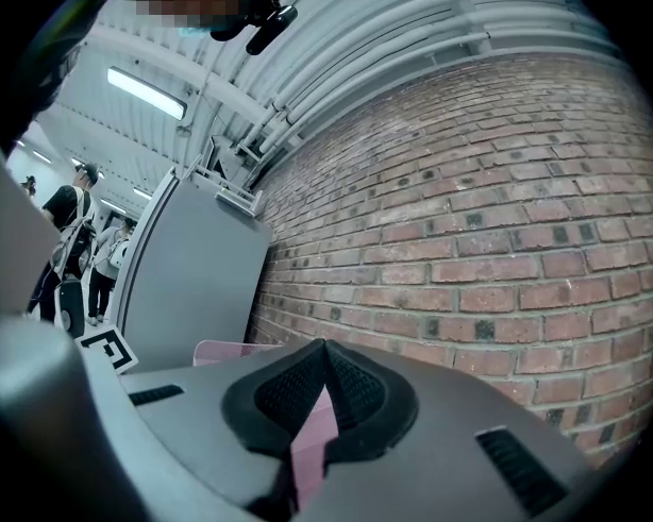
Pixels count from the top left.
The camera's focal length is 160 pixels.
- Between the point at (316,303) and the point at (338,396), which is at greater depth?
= point at (316,303)
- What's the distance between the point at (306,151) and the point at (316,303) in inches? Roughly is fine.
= 48
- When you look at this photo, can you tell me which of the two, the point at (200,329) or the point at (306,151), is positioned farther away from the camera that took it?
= point at (306,151)
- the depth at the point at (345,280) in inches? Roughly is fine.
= 19
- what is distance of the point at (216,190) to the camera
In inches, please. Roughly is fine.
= 41
